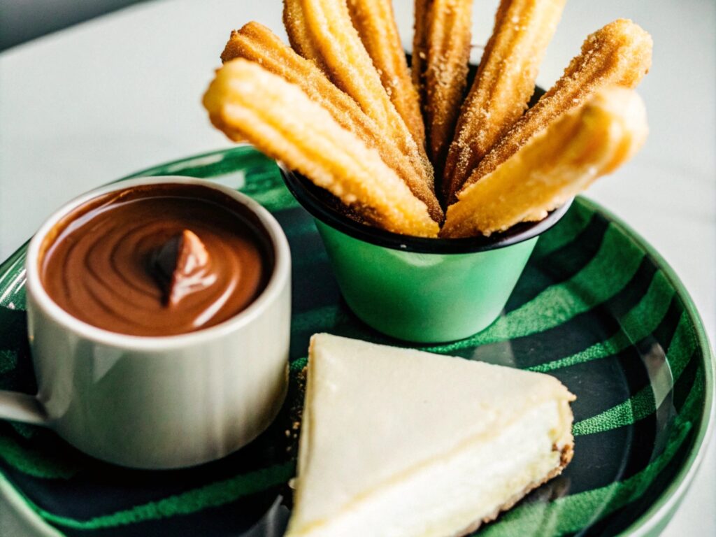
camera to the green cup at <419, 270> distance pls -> 36.8 centimeters.
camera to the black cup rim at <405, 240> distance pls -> 34.9 centimeters.
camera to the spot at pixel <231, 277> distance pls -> 33.3 centimeters.
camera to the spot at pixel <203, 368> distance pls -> 32.2 centimeters.
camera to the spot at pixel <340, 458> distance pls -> 32.4 centimeters.
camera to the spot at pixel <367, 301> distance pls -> 39.2 centimeters.
